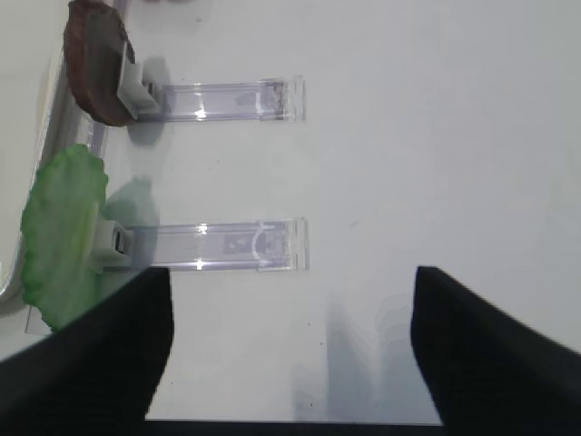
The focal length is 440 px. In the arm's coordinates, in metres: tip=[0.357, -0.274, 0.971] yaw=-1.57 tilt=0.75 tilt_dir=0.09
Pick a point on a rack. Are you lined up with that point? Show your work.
Rack: at (228, 244)
Going straight down, the gripper lands at: (310, 344)
Gap right in the image ≈ -0.060 m
Gap up in the image ≈ 0.070 m
Image right, in the arm's axes = (cos(yaw), sin(yaw)) = (cos(-1.57), sin(-1.57)) = (0.001, -1.000)
Image up, in the arm's axes = (-sin(yaw), cos(yaw)) = (1.000, 0.001)
Move = gap right × image right + gap up × image up = -0.060 × (0.001, -1.000) + 0.070 × (1.000, 0.001) = (0.070, 0.060) m
Target = tip + move = (0.357, -0.274) + (0.070, 0.060) = (0.427, -0.214) m
Distance to move = √(0.070² + 0.060²) = 0.092 m
Lined up (within 0.02 m)? 0.092 ≥ 0.02, so no
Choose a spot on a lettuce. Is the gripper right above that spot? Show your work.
Lettuce: at (62, 232)
Going straight down, the gripper lands at: (310, 344)
Gap right in the image ≈ -0.140 m
Gap up in the image ≈ 0.056 m
Image right, in the arm's axes = (cos(yaw), sin(yaw)) = (cos(-1.57), sin(-1.57)) = (0.001, -1.000)
Image up, in the arm's axes = (-sin(yaw), cos(yaw)) = (1.000, 0.001)
Move = gap right × image right + gap up × image up = -0.140 × (0.001, -1.000) + 0.056 × (1.000, 0.001) = (0.056, 0.140) m
Target = tip + move = (0.357, -0.274) + (0.056, 0.140) = (0.413, -0.134) m
Distance to move = √(0.056² + 0.140²) = 0.151 m
Lined up (within 0.02 m)? 0.151 ≥ 0.02, so no
